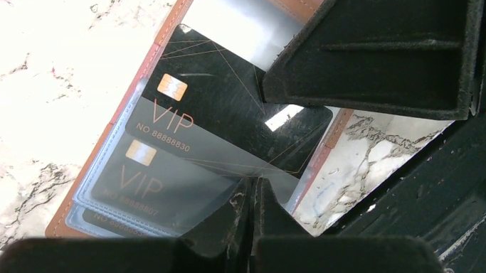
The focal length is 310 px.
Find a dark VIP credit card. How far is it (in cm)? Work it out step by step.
Location: (199, 106)
Edge pixels: (151, 76), (307, 161)
Size in the image = sqrt((307 - 151)^2 + (161 - 76)^2) = 178 px
Actual size: about 9.0 cm
Distance from the camera = focal length * actual size / size in the image = 310 * 9.0 / 178 = 15.7 cm
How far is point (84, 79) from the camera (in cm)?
13.8
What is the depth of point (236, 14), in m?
0.150
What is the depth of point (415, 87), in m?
0.109
